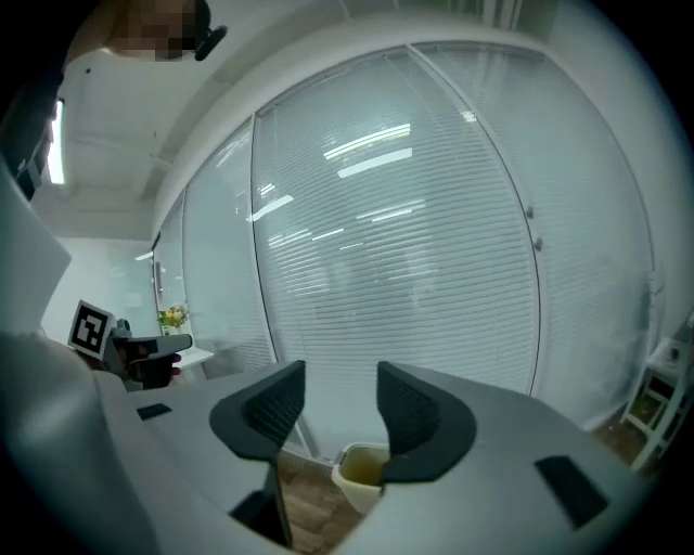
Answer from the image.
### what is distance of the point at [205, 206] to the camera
About 851 millimeters

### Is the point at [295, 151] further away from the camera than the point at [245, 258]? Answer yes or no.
No

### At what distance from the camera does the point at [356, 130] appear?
About 489 millimeters

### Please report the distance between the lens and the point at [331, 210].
About 534 millimeters

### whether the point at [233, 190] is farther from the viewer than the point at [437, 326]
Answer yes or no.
Yes

